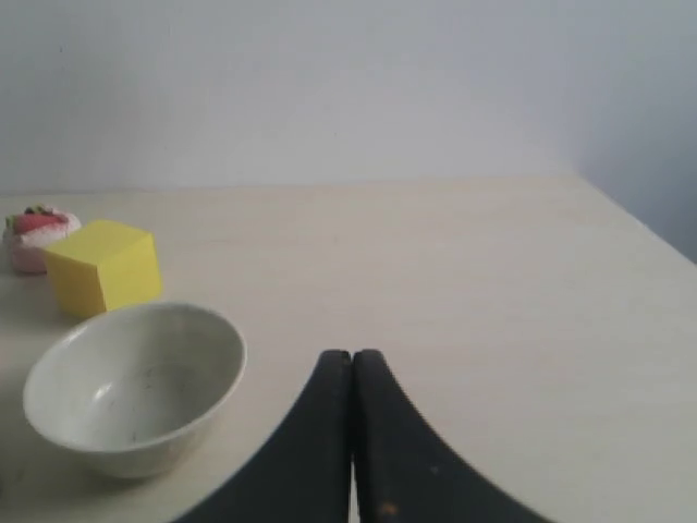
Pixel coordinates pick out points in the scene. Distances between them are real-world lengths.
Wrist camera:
The direct distance between the point at [113, 60] and the point at [392, 478] works out to sixty-three centimetres.
In the comparison between the point at [399, 211] and the point at [273, 355], the closer to the camera is the point at [273, 355].
The point at [362, 268] has a depth from the camera of fifty-three centimetres.
The camera is separated from the point at [21, 174] by sixty-four centimetres.
